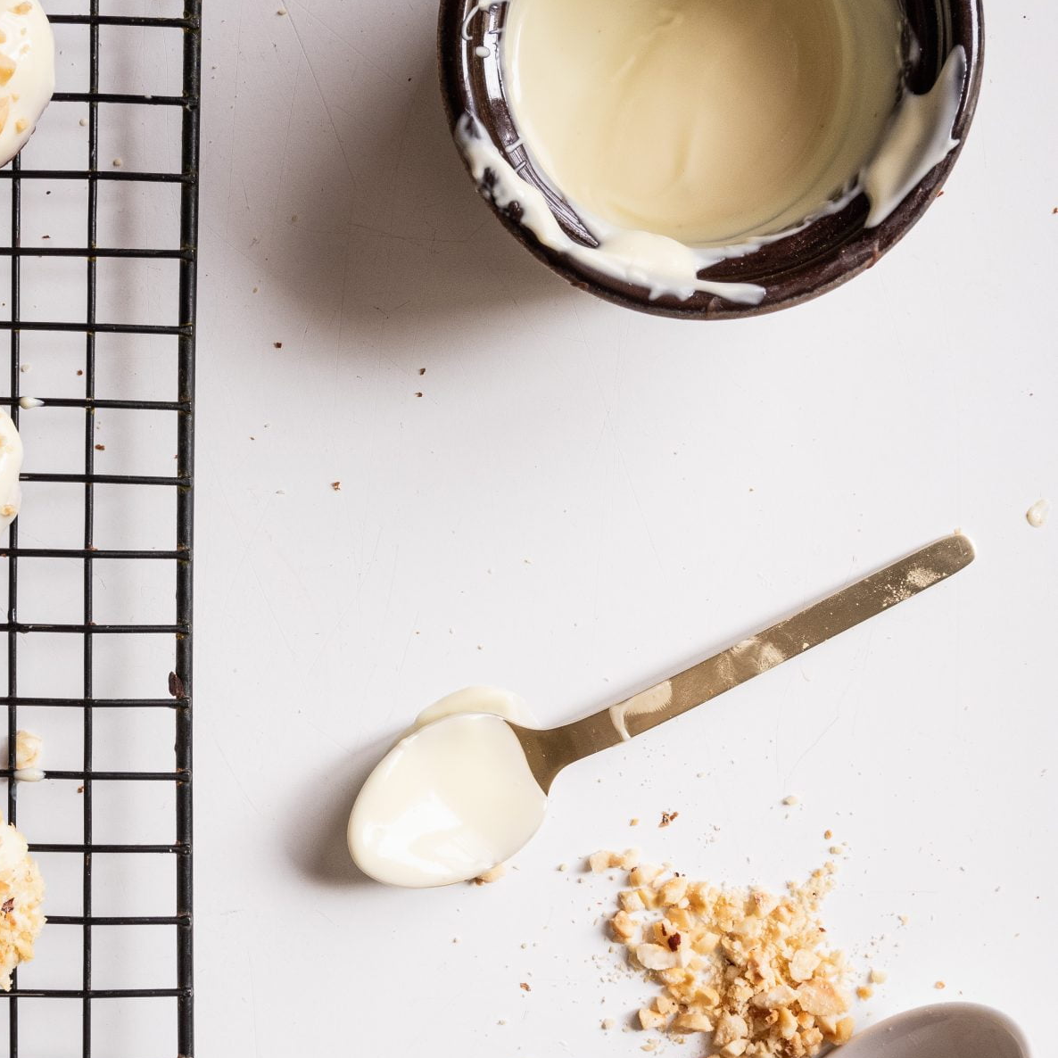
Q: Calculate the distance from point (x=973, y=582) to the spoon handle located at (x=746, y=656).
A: 1.9 inches
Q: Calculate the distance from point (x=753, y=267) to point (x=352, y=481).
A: 3.4 inches
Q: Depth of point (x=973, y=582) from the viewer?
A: 16.1 inches
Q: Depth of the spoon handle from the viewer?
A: 15.8 inches
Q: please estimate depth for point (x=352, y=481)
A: 15.7 inches
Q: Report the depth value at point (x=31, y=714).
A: 15.6 inches
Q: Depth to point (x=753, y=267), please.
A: 14.1 inches
